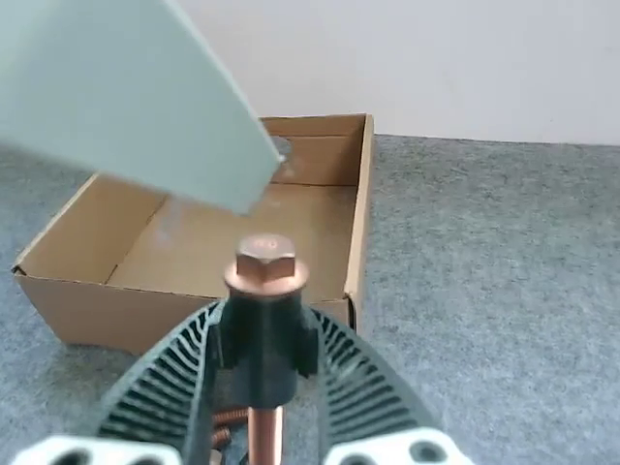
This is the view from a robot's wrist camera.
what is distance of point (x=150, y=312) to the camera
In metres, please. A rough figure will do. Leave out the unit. 0.23
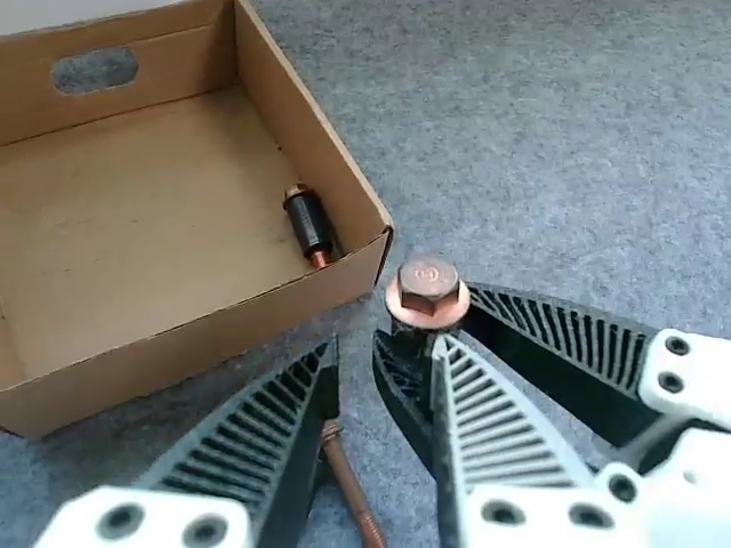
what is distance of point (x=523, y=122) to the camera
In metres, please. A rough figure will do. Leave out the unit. 0.36
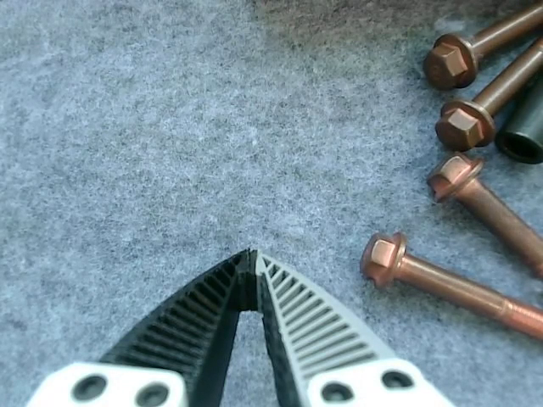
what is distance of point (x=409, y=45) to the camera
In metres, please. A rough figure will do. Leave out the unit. 0.15
